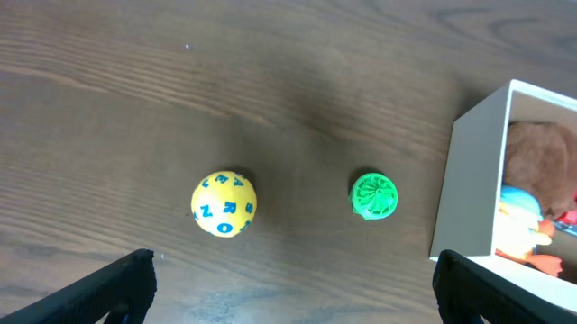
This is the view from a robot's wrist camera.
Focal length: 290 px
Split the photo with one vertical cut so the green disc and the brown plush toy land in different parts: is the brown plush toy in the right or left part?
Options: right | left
right
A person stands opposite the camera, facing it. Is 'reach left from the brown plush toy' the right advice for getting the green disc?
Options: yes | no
no
